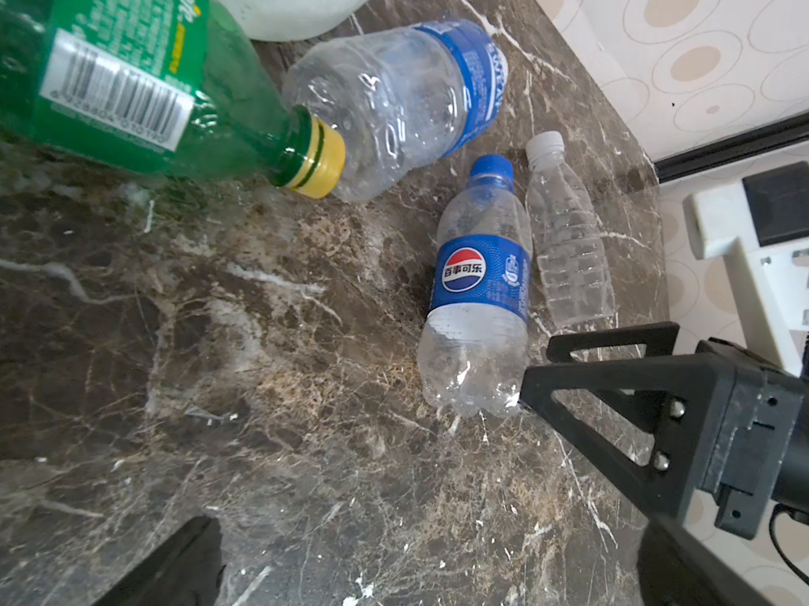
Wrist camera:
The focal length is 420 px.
Q1. A mislabeled point sits on the green bottle near (52, 28) although it was supposed to mark the blue-capped Pepsi bottle near (472, 355). Is the mistake an offset to the left or right?
A1. Left.

Q2. If the camera faces along -z, as in OpenGL, which would have the larger z coordinate, the blue-capped Pepsi bottle near (472, 355) or the white cap near (546, 142)?
A2. The blue-capped Pepsi bottle.

Q3. If the camera image is displayed rotated a half-turn, which side, left or right, would the white cap near (546, 142) be on relative to the green bottle near (52, 28)?
A3. Left.

Q4. If a robot cleared objects in order of distance from the camera, farthest first, would the white cap near (546, 142) be cleared before the green bottle near (52, 28)?
A4. Yes.

Q5. If the photo is trimmed a little at a time from the top, which of the green bottle near (52, 28) or the blue-capped Pepsi bottle near (472, 355) gets cut off first?
A5. The green bottle.

